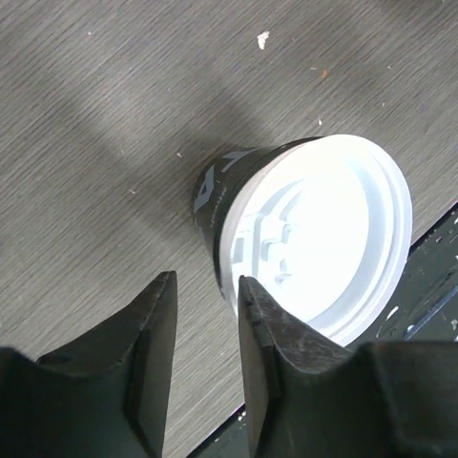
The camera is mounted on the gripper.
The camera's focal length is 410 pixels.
Is the lid located at (318,223) located on the left relative to the gripper in this image?
Answer: No.
Estimate how much forward motion is left before the fingertips come level with the lid located at (318,223). Use mm. Digits only.
Answer: 24
